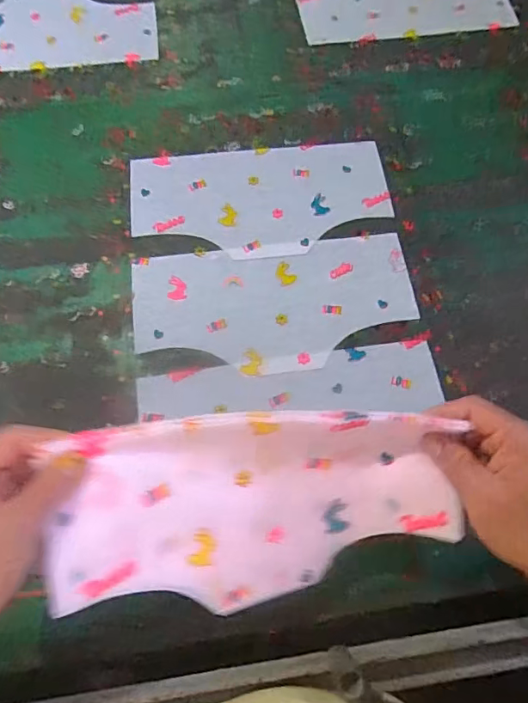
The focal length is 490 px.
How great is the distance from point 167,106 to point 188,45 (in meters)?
0.115

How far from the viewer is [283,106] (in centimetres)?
64.1

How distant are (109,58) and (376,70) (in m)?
0.366

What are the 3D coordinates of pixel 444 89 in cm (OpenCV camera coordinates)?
(24.1, -35.0, 65.2)

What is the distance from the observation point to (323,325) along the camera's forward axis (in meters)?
0.530

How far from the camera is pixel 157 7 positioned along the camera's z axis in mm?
700

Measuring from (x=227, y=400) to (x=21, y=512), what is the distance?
8.88 inches

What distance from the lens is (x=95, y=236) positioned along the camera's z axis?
56.3cm

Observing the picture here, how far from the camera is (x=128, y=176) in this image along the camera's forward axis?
59.3cm

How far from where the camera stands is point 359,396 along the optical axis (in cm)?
49.7

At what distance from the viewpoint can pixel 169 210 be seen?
1.890ft

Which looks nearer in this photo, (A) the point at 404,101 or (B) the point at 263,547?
(B) the point at 263,547

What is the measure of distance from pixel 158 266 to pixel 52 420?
198mm

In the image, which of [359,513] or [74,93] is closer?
[359,513]

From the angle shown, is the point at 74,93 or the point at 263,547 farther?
the point at 74,93

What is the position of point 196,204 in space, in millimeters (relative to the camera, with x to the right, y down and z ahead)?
(-80, -176, 582)

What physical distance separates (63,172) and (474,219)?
0.498 metres

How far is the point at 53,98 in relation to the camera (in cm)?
64.2

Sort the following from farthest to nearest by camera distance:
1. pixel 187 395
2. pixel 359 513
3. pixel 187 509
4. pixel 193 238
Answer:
pixel 193 238 > pixel 187 395 > pixel 359 513 > pixel 187 509

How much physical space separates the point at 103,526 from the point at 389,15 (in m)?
0.771

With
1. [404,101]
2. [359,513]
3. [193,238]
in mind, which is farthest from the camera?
[404,101]

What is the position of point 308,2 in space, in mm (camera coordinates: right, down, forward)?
(64, -505, 705)

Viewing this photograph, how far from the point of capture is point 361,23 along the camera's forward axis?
0.700m
